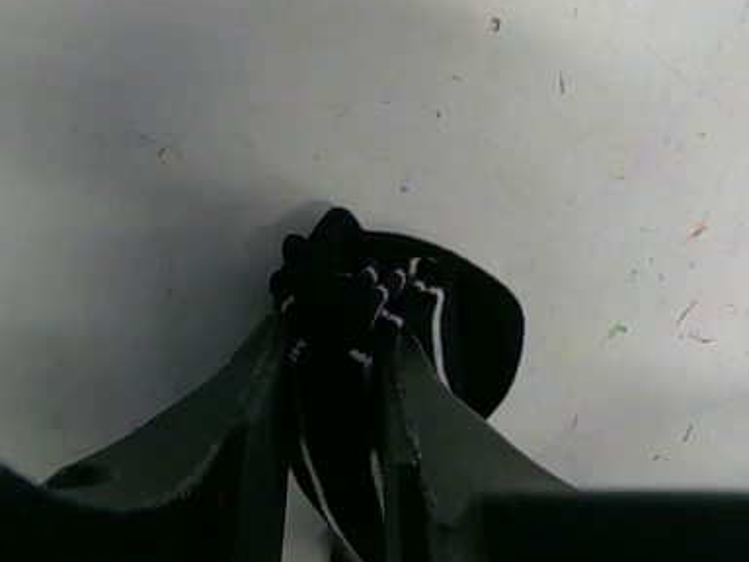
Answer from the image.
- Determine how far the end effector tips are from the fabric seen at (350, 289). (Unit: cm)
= 1.0
